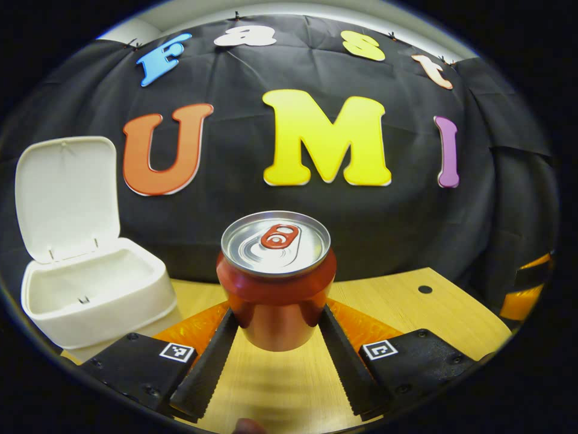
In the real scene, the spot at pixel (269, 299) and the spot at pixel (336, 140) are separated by 48 cm, point to point.
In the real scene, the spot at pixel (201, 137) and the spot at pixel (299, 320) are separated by 52 cm, point to point.
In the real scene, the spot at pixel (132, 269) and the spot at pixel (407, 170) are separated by 69 cm, point to point.
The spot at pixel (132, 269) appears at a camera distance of 22 cm.
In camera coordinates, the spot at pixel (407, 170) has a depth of 47 cm.
